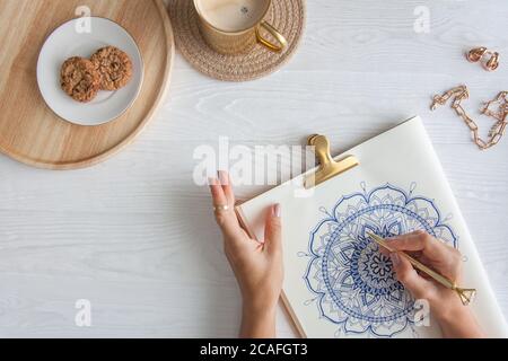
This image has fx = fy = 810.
(1) Find the true width of the chocolate chip cookie located at column 112, row 68. [meters]
Solution: About 0.048 metres across.
(2) dist the gold clip located at column 326, row 163 to the gold pen located at column 429, row 272 (meters)?
Solution: Looks like 0.167 metres.
(3) What's the distance to the gold pen located at column 429, row 272 from the camera position (meters)?
Solution: Around 0.901 metres.
(4) Confirm or deny: the white ceramic plate located at column 85, row 49 is wider than 0.064 metres.
Solution: Yes
(5) What is the true length of the gold pen located at column 429, row 272, not its size in pixels (meters)?
Solution: I'd say 0.140 metres.
